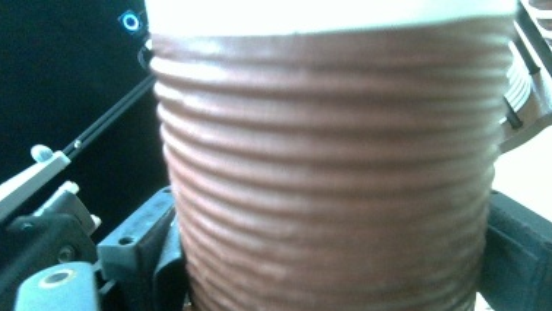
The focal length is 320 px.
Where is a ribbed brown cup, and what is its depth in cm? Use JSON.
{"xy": [330, 127], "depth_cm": 4.9}
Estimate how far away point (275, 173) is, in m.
0.05
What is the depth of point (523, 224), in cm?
7.0
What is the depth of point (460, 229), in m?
0.06
